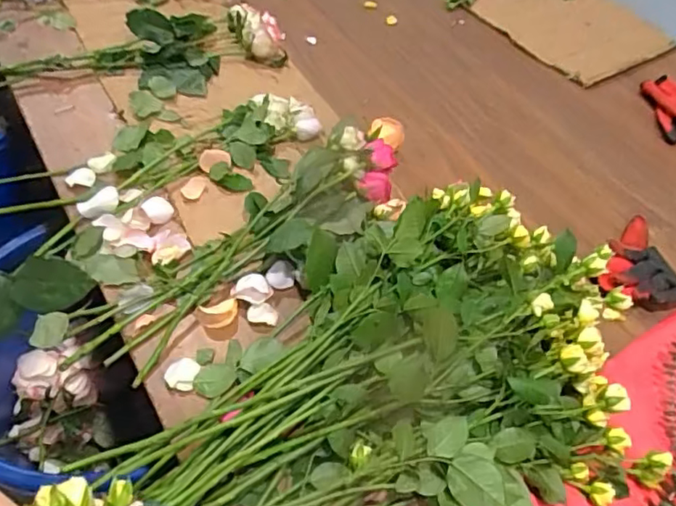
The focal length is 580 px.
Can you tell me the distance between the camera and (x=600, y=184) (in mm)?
874

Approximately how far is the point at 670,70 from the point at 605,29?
0.152 metres

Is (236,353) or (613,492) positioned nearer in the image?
(613,492)

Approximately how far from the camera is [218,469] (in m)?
0.556

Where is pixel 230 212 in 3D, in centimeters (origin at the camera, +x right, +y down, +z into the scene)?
(-15.0, -5.6, 82.0)

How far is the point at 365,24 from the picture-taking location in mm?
1179

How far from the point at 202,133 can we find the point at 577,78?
66.0 cm

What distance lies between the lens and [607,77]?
1016 millimetres

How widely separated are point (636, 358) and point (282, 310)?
1.450 feet

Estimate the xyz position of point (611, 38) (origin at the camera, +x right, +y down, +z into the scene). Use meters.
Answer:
(0.519, -0.408, 1.076)

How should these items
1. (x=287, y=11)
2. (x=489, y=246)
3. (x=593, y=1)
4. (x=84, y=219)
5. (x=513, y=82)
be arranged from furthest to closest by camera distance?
(x=287, y=11)
(x=593, y=1)
(x=513, y=82)
(x=84, y=219)
(x=489, y=246)

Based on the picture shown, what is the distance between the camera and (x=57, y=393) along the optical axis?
43.02 inches

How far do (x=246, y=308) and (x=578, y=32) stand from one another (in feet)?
2.767

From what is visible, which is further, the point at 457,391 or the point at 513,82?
the point at 513,82

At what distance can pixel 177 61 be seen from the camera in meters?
1.031

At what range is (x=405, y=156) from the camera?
35.91 inches

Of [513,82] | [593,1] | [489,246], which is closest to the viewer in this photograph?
[489,246]

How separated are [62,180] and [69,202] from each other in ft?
0.151

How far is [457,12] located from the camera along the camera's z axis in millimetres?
1148

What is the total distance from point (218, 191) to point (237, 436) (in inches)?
15.30

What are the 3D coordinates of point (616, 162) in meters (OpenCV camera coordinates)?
(0.437, -0.142, 0.890)

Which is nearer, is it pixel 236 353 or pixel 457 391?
pixel 457 391

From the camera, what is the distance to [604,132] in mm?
932
